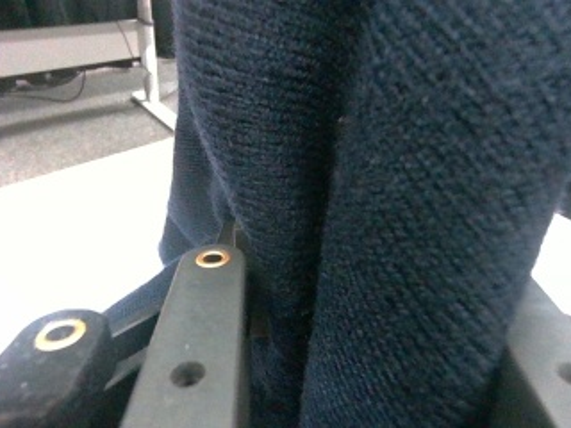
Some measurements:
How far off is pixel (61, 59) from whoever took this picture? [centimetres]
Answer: The camera is 154.9 cm from pixel (61, 59).
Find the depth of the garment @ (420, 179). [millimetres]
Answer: The garment @ (420, 179) sits about 50 mm away.
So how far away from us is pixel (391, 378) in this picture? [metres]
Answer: About 0.059 m from the camera.
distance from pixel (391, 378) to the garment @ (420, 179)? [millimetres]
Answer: ~32 mm
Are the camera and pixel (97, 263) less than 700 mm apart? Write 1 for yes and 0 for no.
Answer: 1
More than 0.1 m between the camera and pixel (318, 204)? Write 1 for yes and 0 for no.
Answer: 0
